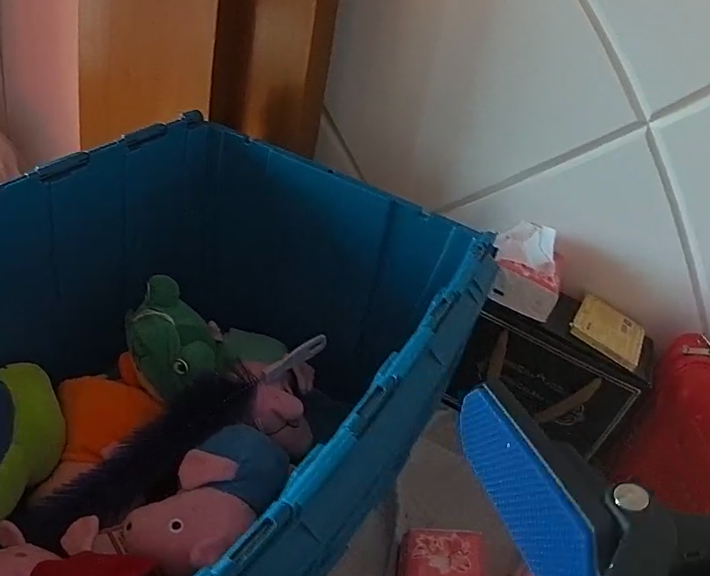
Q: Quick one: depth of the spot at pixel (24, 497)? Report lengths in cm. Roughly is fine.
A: Its depth is about 43 centimetres.
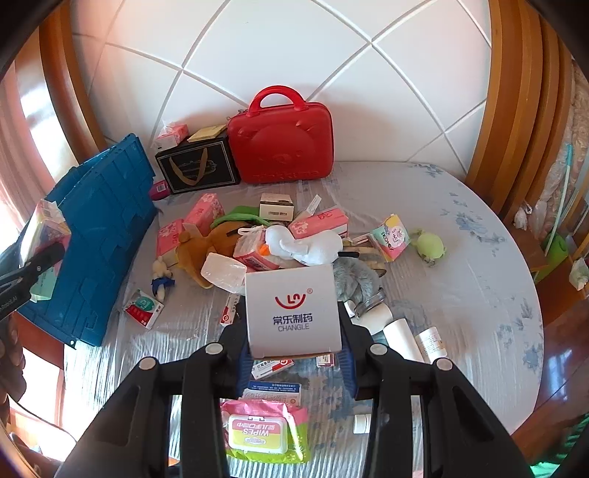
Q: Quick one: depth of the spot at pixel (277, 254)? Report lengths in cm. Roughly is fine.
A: Its depth is about 36 centimetres.
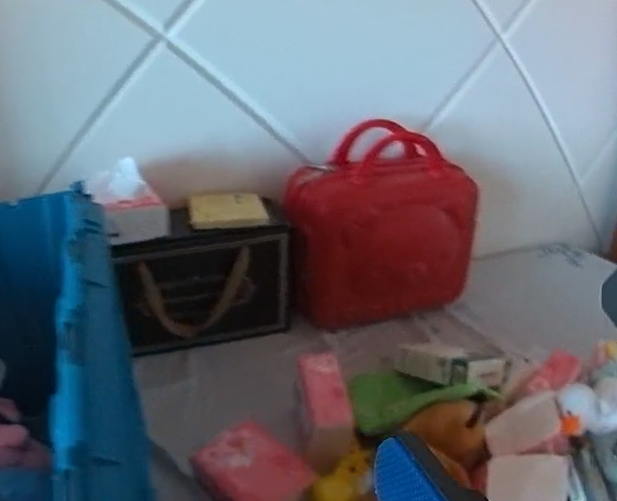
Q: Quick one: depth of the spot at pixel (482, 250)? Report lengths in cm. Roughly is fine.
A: Its depth is about 107 centimetres.
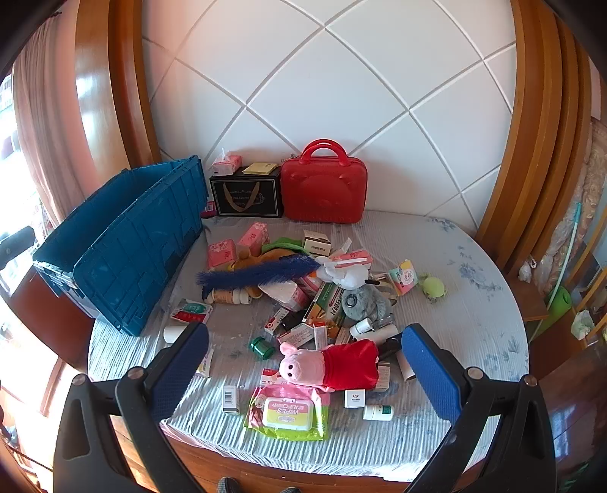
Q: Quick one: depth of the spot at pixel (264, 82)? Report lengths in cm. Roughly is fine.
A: Its depth is about 67 centimetres.
